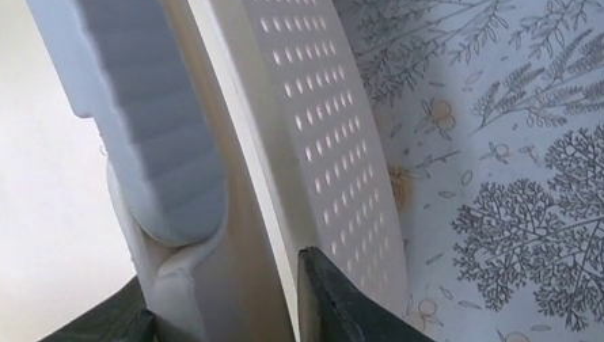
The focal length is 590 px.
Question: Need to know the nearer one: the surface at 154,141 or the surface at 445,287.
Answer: The surface at 154,141

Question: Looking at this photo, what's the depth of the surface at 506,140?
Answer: 28.6 cm

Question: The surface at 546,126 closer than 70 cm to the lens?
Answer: Yes

